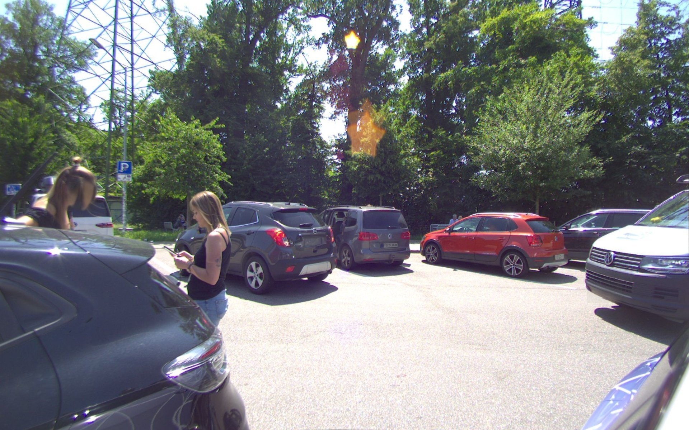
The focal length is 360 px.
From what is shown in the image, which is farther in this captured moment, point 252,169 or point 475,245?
point 252,169

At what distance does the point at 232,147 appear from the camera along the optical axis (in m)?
28.4

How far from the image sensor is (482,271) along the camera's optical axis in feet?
29.2

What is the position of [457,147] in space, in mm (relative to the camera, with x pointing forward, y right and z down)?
(27011, 8937, -4661)

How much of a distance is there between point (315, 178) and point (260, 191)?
453 centimetres

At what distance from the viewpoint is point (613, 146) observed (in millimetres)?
19899

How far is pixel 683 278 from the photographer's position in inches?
163

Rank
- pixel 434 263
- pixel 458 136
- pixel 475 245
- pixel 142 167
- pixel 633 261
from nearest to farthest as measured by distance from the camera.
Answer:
pixel 633 261 < pixel 475 245 < pixel 434 263 < pixel 458 136 < pixel 142 167

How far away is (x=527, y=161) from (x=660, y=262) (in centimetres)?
1298

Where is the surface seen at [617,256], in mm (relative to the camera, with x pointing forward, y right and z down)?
(4842, 3768, 591)

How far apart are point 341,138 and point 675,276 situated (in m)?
27.9

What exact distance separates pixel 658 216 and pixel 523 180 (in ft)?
42.1

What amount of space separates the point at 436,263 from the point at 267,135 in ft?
71.7

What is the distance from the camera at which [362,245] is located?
871 centimetres

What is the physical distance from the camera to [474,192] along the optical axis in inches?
926

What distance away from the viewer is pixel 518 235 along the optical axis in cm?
828

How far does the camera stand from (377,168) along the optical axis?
704 inches

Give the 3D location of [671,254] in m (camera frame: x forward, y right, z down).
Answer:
(4.31, 4.01, 0.51)

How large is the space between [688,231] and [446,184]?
20.5 metres

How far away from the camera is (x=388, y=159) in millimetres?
17686

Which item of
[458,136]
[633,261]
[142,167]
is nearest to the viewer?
[633,261]

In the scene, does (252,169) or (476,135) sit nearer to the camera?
(476,135)

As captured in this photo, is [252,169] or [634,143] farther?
[252,169]
